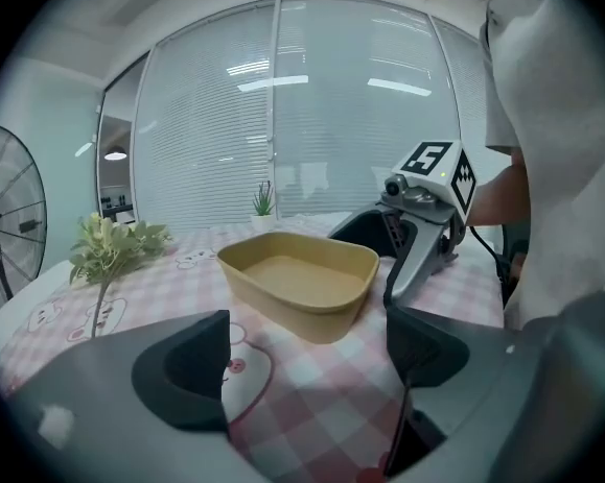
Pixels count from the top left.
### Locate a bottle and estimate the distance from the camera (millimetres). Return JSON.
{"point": null, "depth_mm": null}

### How far is the container near (x=299, y=282) away from point (x=370, y=114)? (Unit: millimetres) Roughly is fine. Return JSON.
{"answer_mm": 874}

